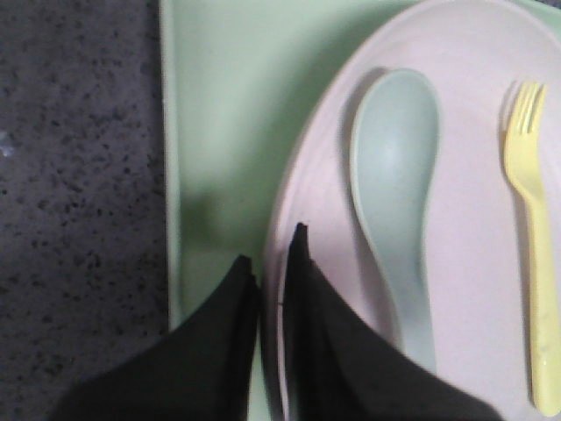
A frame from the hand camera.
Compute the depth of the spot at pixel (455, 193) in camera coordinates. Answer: 0.192 m.
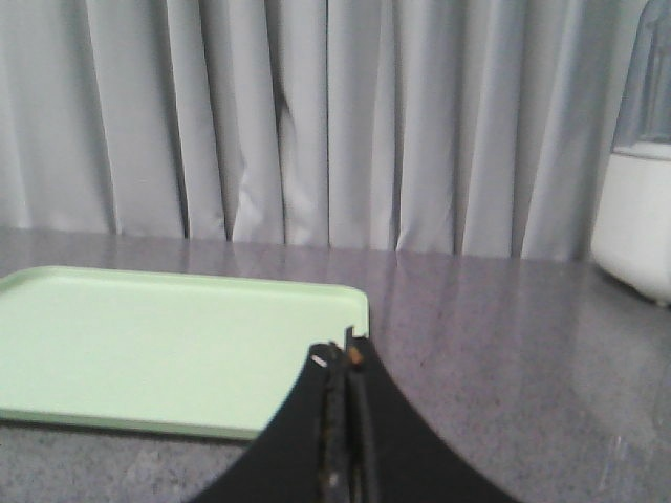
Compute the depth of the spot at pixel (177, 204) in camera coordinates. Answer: 0.791 m.
